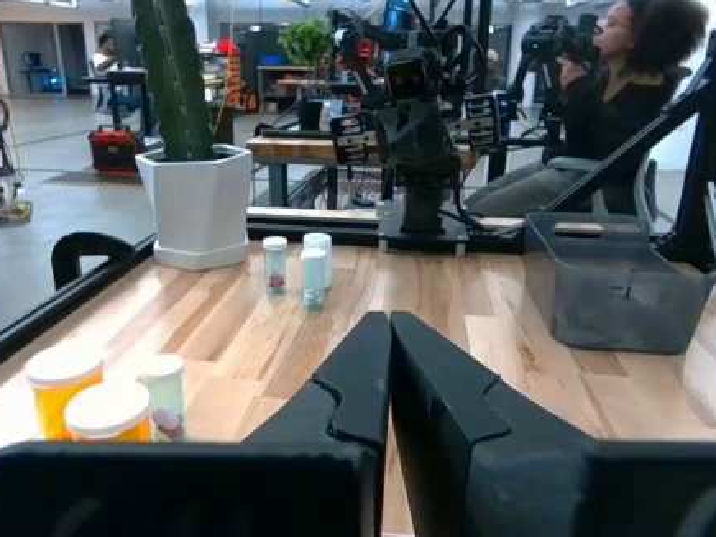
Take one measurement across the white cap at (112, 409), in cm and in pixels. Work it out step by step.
Actual span ≈ 4.5 cm
Endpoints: (64, 416), (148, 404)
Span in pixels = √((148 − 64)² + (416 − 404)²) = 85 px
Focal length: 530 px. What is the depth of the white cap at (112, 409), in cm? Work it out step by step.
Depth = focal length × actual span ÷ span in pixels = 530 × 4.5 ÷ 85 = 28.1 cm
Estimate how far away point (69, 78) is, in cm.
481.3
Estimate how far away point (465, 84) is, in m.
0.647
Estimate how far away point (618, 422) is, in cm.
40.1
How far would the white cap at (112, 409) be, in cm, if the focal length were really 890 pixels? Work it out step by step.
Depth = focal length × actual span ÷ span in pixels = 890 × 4.5 ÷ 85 = 47.1 cm
